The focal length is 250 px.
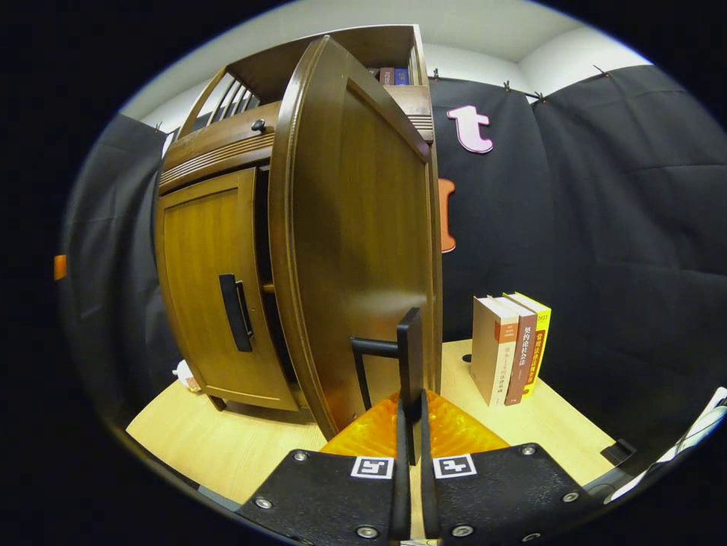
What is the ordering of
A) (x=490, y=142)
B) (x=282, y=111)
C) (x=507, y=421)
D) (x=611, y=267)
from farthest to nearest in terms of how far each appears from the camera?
(x=490, y=142)
(x=611, y=267)
(x=507, y=421)
(x=282, y=111)

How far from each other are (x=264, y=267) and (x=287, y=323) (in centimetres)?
18.3

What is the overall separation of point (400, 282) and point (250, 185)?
0.21 meters

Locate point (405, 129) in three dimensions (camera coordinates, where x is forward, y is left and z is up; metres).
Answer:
(0.165, -0.028, 0.134)

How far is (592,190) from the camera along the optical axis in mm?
422

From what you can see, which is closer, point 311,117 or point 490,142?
point 311,117

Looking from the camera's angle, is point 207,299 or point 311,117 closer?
point 311,117

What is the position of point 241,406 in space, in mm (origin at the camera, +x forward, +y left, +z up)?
(344, 241, -269)

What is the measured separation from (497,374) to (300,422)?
12.14 inches

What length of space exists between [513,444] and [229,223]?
1.508 ft

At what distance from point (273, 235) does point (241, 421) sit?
397mm

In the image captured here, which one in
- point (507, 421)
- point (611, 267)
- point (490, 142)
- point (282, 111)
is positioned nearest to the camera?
point (282, 111)

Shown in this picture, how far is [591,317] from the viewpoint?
0.44 m

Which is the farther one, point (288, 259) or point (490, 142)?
point (490, 142)

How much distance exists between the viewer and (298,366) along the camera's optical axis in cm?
11.0

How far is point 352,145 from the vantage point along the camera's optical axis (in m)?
0.12

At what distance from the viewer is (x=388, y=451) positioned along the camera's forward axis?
7.1 centimetres

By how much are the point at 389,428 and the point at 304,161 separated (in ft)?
0.47

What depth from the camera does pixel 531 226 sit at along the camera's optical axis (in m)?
0.59

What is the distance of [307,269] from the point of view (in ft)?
0.36

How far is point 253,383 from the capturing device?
0.28 m

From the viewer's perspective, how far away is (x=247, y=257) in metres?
0.26

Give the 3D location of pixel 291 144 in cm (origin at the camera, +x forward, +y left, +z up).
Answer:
(9.3, 3.6, 6.5)
